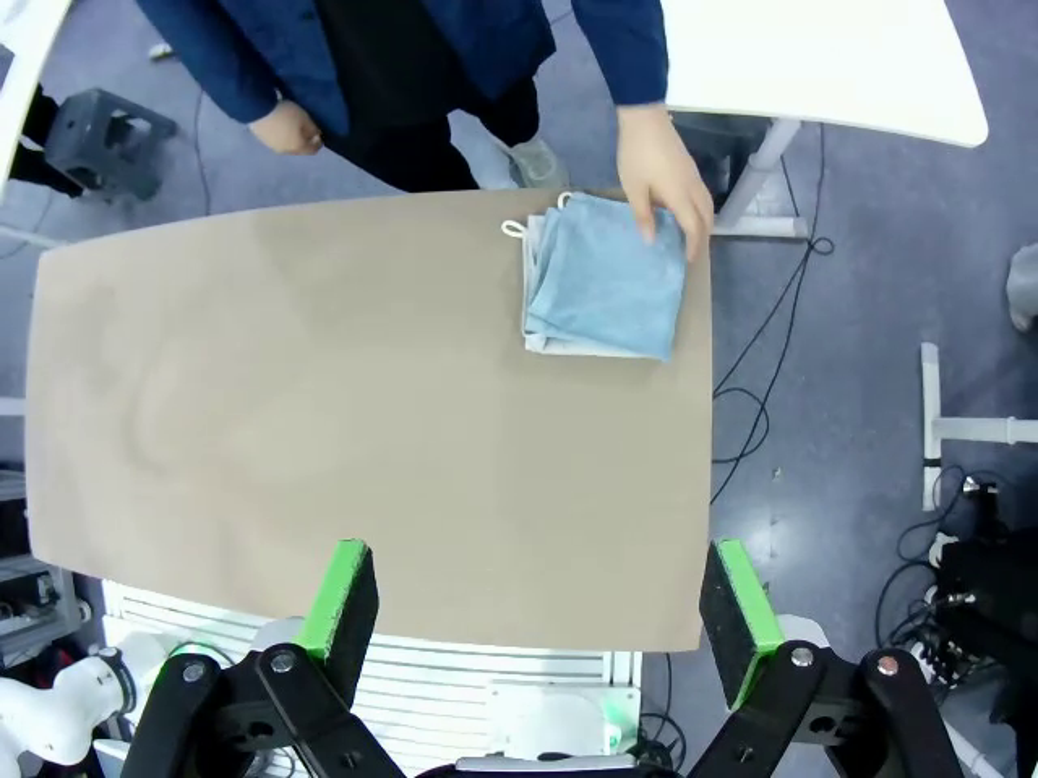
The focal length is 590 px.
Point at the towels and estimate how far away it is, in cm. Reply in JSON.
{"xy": [604, 289], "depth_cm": 69.9}
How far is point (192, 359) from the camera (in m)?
0.790
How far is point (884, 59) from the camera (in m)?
0.687
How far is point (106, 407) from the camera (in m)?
0.810
